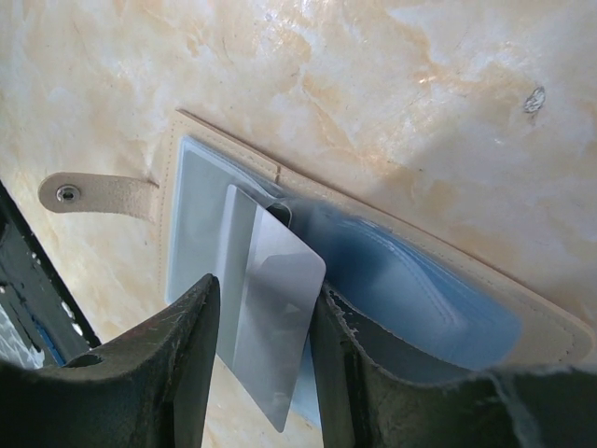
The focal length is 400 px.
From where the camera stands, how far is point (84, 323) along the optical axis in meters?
0.285

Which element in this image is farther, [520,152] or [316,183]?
[316,183]

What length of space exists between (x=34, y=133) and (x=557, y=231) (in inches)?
10.40

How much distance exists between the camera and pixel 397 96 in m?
0.116

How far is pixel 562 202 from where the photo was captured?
103 millimetres

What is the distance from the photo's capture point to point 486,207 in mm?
113

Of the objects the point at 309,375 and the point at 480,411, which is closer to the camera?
the point at 480,411

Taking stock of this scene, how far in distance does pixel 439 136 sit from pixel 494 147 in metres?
0.014

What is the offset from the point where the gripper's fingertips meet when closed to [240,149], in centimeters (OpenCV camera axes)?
(-0.9, -4.9, 0.3)

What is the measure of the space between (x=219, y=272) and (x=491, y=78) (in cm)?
12.0

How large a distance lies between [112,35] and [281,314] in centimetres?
13.8

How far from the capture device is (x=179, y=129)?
0.544 ft

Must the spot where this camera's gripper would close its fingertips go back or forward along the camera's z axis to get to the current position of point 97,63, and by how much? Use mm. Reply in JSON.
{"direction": "forward", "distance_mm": 32}

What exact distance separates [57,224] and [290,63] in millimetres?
207

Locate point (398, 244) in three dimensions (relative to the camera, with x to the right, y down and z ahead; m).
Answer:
(0.031, 0.006, 0.129)

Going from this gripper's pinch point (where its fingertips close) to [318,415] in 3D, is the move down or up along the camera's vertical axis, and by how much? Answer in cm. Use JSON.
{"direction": "down", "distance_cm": 6.2}

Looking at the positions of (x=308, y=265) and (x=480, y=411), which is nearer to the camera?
(x=480, y=411)

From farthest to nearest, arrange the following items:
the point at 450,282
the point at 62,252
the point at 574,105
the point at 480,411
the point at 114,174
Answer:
the point at 62,252 > the point at 114,174 > the point at 450,282 > the point at 574,105 > the point at 480,411

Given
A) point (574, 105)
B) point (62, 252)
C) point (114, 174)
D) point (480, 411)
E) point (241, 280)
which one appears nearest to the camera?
point (480, 411)

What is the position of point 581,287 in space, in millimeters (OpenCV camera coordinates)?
(73, 17, 107)

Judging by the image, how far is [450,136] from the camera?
0.112 m

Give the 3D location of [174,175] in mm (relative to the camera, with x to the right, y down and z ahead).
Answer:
(-55, -21, 177)

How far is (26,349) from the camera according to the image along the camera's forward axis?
1.169 feet

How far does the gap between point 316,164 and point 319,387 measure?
70 mm

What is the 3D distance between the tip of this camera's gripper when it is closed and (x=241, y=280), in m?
0.014

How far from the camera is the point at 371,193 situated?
0.426 feet

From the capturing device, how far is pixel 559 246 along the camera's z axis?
107 millimetres
